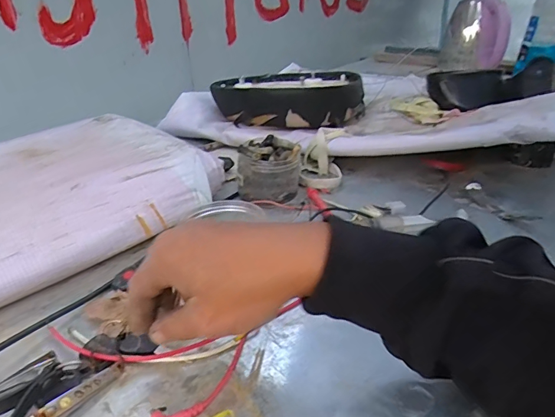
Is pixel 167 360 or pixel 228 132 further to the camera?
pixel 228 132

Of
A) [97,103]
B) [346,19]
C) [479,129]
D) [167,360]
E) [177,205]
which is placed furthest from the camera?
[346,19]

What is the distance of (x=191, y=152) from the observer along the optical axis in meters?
0.55

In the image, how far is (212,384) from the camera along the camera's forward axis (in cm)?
32.0

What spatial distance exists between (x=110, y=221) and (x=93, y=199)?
1.41 inches

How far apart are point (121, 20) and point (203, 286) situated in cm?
89.1

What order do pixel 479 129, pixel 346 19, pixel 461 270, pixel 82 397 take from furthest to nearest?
1. pixel 346 19
2. pixel 479 129
3. pixel 82 397
4. pixel 461 270

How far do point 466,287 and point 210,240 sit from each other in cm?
14.7

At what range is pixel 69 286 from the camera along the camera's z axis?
1.375 ft

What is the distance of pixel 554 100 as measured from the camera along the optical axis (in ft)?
1.83

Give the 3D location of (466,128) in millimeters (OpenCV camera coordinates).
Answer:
(250, -106, 582)

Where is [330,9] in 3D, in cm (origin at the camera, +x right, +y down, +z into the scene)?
(18.7, -70.8, 152.8)

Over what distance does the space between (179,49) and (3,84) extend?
1.441 feet

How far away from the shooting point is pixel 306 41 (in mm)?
1423

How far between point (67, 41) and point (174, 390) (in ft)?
2.69

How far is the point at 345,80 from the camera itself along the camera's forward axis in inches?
34.03

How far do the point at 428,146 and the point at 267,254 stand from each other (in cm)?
41.7

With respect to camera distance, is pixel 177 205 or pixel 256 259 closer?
pixel 256 259

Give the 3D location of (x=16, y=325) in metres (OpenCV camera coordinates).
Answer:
(-0.239, 0.107, 0.378)

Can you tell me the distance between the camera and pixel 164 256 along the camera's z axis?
265mm

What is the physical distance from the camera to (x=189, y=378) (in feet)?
1.07

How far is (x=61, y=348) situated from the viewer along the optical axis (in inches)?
13.72

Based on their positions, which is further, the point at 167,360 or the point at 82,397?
the point at 167,360
